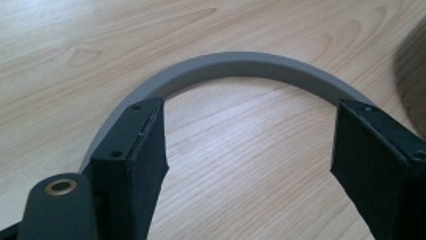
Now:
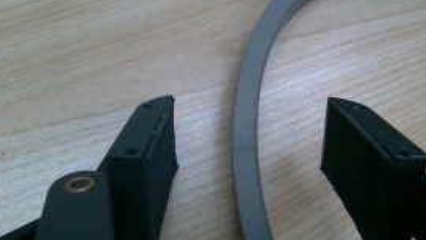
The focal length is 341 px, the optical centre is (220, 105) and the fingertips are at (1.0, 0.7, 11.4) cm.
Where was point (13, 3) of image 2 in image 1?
out of view
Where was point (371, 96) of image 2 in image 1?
[193, 187]
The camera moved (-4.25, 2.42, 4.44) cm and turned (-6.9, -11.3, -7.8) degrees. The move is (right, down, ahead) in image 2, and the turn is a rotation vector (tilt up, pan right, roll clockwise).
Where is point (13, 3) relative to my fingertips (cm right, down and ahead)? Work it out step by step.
Same point in image 1: out of view, so can't triangulate
Estimated depth ≈ 12.1 cm
Right of the camera = (x - centre x) * depth / focal length = (13 - 220) * 12.1 / 341 = -7.3 cm
Down from the camera = (y - centre y) * depth / focal length = (3 - 105) * 12.1 / 341 = -3.6 cm
From the fingertips = (right, down, depth) - fingertips = (-7.3, -3.6, 12.1) - (1.0, 0.7, 11.4) = (-8.3, -4.3, 0.7) cm
If I closed now, would that point be between the fingertips? no
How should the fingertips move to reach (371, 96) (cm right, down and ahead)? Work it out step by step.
Same point in image 1: (193, 187)
Lens distortion: small
With the camera's turn undone = (193, 187) rotated by (6.9, 11.3, 7.8) degrees = (252, 145)
Parallax in x = 252 - 371 = -119 px
Pixels from centre = 252 - 220 = 32 px
Depth = (focal length * move right - pixels from centre * move ahead) / parallax = (341 * (-4.25) - 32 * 4.44) / (-119) = (-1449.25 - 142.08) / (-119) = -1591.33 / (-119) = 13.4 cm
Right of the camera = (x - centre x) * depth / focal length = (371 - 220) * 13.4 / 341 = 5.9 cm
Down from the camera = (y - centre y) * depth / focal length = (96 - 105) * 13.4 / 341 = -0.4 cm
From the fingertips = (right, down, depth) - fingertips = (5.9, -0.4, 13.4) - (1.0, 0.7, 11.4) = (4.9, -1.1, 2.0) cm
If I closed now, would that point be between the fingertips? no
